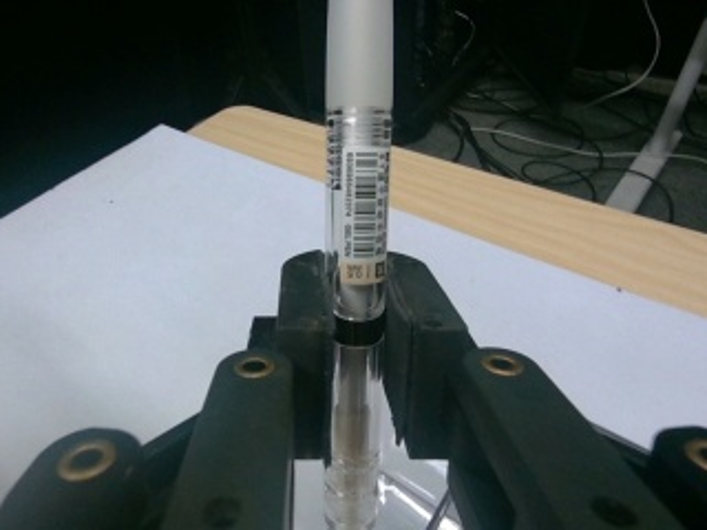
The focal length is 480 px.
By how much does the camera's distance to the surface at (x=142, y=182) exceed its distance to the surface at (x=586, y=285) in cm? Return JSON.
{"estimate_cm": 10.2}
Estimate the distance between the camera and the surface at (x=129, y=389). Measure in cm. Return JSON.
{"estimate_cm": 23.7}
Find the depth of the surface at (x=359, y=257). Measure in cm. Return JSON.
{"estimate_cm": 8.9}
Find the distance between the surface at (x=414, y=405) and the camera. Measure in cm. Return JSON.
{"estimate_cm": 8.1}
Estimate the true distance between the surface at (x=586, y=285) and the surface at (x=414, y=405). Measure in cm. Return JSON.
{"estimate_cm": 22.2}
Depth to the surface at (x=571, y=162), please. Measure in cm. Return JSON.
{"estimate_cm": 142.6}
